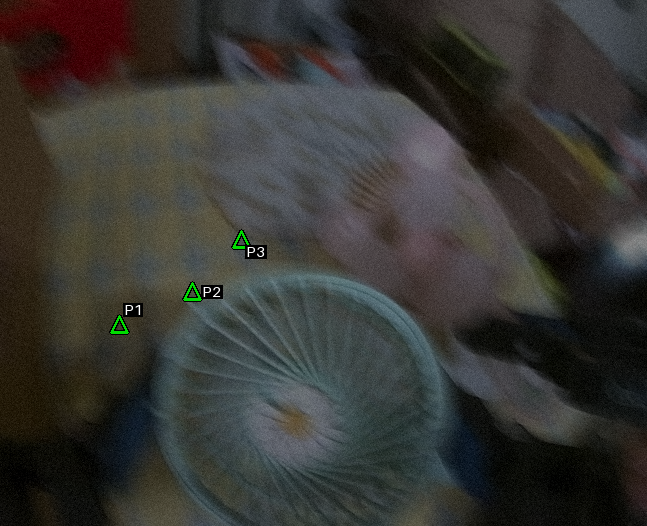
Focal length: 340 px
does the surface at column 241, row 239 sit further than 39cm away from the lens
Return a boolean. false
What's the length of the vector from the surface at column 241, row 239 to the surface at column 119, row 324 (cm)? 9.6cm
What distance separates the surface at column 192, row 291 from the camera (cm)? It's roughly 18.9cm from the lens.
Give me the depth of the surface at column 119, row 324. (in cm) Looks like 16.4cm.
